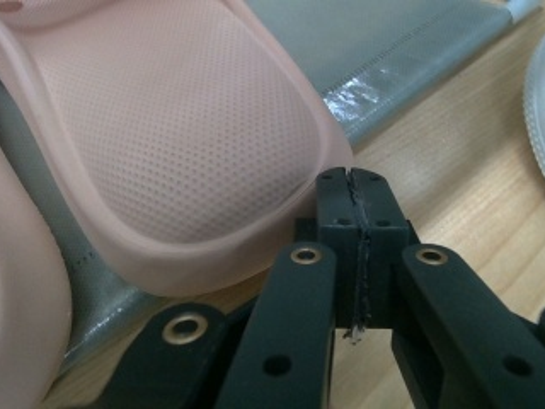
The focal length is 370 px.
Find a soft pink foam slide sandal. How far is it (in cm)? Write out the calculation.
Location: (186, 132)
Edge pixels: (52, 172), (271, 38)
Apparent size = √((271 − 52)² + (172 − 38)²) = 257 px
Actual size ≈ 8.5 cm
Distance = focal length × actual size ÷ apparent size = 370 × 8.5 ÷ 257 = 12.2 cm
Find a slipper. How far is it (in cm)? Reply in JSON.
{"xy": [16, 288], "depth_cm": 9.4}
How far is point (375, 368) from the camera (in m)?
0.118
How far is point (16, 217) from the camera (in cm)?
10.7
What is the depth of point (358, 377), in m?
0.117
